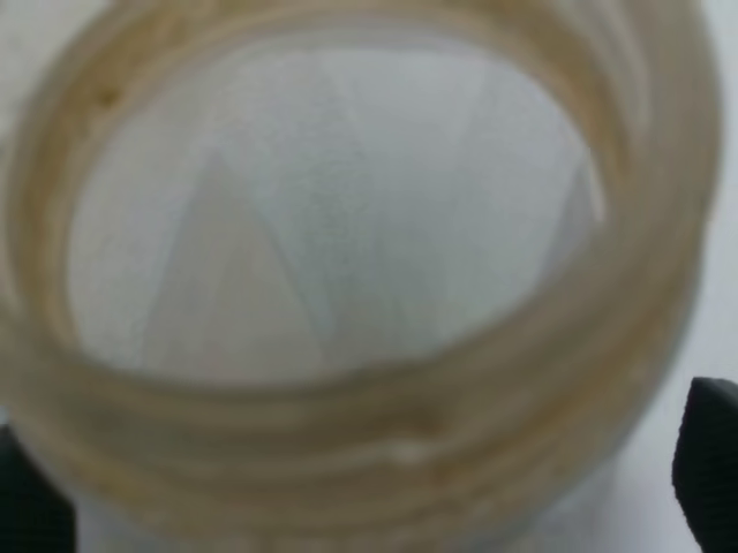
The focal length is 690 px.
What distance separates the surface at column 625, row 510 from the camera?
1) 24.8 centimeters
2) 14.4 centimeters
2) 14.4 centimeters
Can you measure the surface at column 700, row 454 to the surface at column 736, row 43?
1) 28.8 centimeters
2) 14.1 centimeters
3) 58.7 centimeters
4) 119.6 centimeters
2) 14.1 centimeters
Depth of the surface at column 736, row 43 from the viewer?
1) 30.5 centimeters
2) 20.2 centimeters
2) 20.2 centimeters
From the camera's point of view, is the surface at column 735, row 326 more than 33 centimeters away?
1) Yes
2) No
2) No
